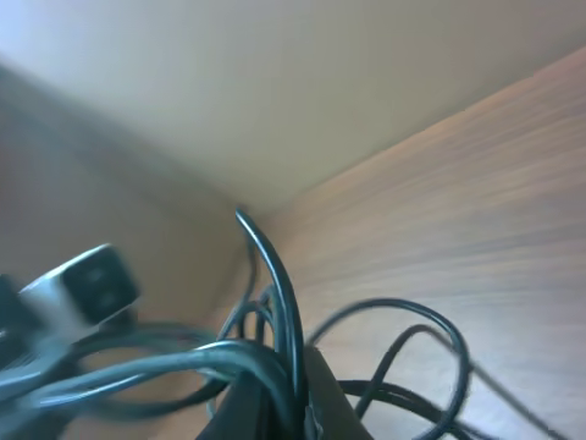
Input: Please identify which of the surface at (x=260, y=203) and the surface at (x=399, y=132) is nearest the camera.
Output: the surface at (x=399, y=132)
Input: Please identify which of the surface at (x=432, y=358) and the surface at (x=11, y=179) is nearest the camera.
Output: the surface at (x=432, y=358)
Input: Please identify which of the surface at (x=308, y=264) and the surface at (x=106, y=105) is nearest the camera.
Output: the surface at (x=308, y=264)
Input: From the camera, how far is the surface at (x=192, y=169)?
Output: 100.7 cm
Input: What's the 3D distance the surface at (x=308, y=264) to the surface at (x=432, y=358)?
Output: 32.8 cm
